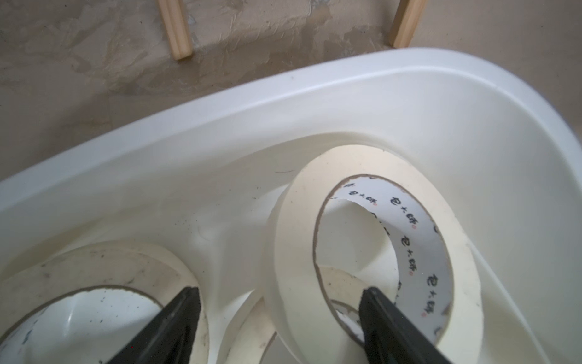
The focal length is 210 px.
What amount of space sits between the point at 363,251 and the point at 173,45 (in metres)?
0.195

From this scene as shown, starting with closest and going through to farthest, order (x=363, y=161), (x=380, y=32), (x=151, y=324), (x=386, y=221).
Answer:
(x=151, y=324), (x=363, y=161), (x=386, y=221), (x=380, y=32)

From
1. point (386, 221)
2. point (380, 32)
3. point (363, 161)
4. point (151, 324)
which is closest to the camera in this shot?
point (151, 324)

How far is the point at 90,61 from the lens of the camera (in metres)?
0.147

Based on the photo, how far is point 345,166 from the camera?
0.113m

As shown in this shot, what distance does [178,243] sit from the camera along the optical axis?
0.489 feet

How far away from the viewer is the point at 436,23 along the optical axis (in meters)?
0.178

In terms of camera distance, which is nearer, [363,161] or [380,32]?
[363,161]

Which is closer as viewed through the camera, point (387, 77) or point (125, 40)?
point (387, 77)

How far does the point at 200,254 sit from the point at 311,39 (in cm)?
17.6

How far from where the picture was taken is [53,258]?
0.313 feet

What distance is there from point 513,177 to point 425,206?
37mm

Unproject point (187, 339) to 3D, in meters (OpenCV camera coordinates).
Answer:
(-0.039, 0.056, 0.079)

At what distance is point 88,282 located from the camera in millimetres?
97

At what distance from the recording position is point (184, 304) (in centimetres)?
7.9

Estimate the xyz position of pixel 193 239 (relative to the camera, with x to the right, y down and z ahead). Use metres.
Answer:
(-0.070, 0.039, 0.150)

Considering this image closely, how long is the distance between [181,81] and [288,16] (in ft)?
0.316

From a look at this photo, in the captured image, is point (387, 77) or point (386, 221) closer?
point (387, 77)

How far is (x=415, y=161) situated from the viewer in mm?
130

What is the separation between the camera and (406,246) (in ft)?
0.438

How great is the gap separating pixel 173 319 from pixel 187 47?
155 mm

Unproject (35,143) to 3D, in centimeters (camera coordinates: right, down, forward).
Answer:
(-18.2, -2.5, 14.2)

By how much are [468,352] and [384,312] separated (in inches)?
1.65
